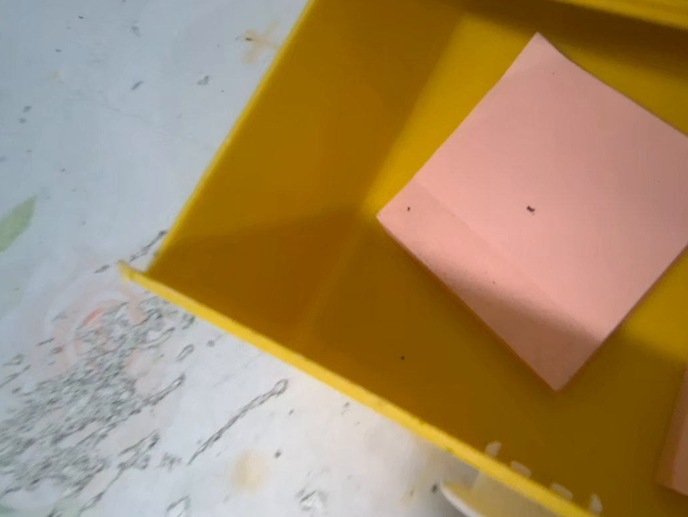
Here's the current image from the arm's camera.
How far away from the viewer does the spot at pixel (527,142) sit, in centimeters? Its depth is about 13.8 cm.
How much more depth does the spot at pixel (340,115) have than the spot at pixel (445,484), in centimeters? Close to 2.0 cm.
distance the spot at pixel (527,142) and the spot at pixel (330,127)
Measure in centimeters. roughly 6.1 cm
